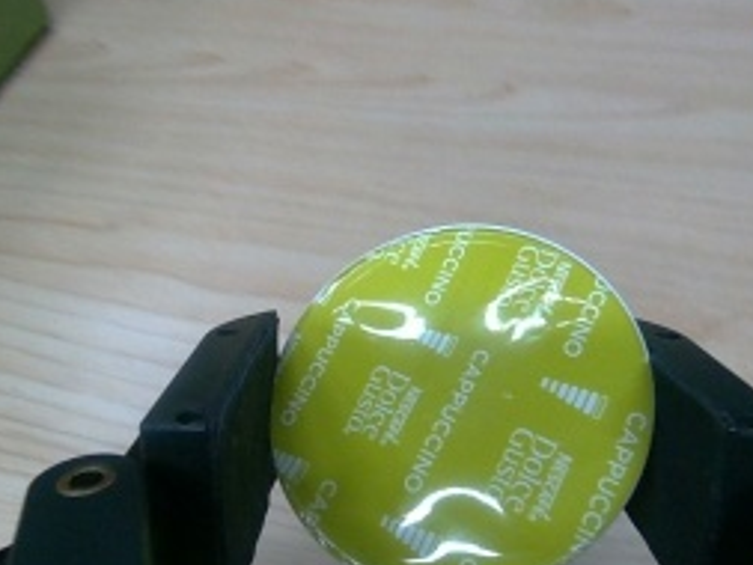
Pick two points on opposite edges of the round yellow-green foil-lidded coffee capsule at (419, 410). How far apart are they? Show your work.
True size ≈ 5.1 cm
Edge pixels: (272, 410), (653, 410)
Size in the image = 653 − 272 = 381 px
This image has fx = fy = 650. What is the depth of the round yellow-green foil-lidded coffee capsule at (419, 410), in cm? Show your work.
Distance = focal length × true size / size in the image = 650 × 5.1 / 381 = 8.7 cm
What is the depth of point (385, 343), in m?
0.089
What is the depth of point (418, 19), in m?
0.272
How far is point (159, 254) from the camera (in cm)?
20.1
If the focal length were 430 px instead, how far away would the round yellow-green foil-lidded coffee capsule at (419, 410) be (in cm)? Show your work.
Distance = focal length × true size / size in the image = 430 × 5.1 / 381 = 5.8 cm
